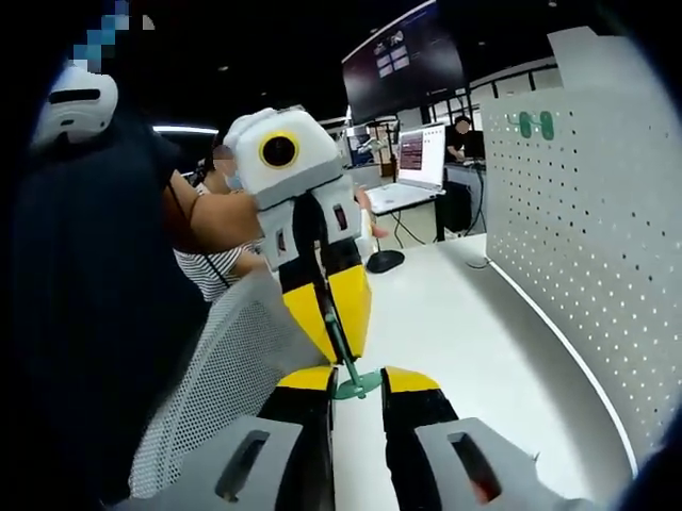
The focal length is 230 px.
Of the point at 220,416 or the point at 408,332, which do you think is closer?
the point at 220,416

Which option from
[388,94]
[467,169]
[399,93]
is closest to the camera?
[399,93]

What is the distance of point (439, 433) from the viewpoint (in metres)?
0.05

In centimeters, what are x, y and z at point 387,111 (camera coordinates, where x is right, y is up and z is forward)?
(11.9, 54.4, 67.8)

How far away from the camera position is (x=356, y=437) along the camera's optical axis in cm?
21.1

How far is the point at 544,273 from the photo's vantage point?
28.2 centimetres

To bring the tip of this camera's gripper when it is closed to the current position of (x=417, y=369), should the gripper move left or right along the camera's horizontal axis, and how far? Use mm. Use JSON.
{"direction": "right", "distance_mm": 78}

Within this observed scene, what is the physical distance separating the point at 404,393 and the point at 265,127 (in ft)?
0.56

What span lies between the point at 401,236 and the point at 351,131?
3.88m

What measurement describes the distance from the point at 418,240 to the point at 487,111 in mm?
2189

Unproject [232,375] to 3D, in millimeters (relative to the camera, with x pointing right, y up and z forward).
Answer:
(-143, -134, 212)

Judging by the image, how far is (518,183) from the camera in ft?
1.01

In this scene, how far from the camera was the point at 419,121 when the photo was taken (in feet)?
11.07

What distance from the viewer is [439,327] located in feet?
1.15

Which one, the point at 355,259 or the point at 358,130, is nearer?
the point at 355,259

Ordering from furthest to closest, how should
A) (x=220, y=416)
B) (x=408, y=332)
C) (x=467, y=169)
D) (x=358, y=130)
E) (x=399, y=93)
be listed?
(x=358, y=130) > (x=467, y=169) > (x=399, y=93) > (x=408, y=332) > (x=220, y=416)

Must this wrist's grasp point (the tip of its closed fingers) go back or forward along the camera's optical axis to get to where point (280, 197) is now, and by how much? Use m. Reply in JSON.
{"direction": "forward", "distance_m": 0.037}

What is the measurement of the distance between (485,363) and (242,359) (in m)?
0.33

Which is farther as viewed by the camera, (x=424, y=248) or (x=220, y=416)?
(x=424, y=248)

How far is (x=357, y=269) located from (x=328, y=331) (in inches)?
1.47

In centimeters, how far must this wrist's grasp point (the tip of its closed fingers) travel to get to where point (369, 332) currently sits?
25.8

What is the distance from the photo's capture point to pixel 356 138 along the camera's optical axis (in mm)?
4992

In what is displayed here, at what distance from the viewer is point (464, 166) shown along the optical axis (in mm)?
2287

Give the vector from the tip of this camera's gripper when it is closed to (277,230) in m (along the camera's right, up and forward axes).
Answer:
(-0.068, 0.078, 0.032)

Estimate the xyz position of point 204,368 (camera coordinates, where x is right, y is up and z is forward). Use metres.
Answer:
(-0.163, -0.116, 0.183)

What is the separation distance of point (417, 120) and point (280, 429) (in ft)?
14.51

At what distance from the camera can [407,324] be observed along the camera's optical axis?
1.229ft
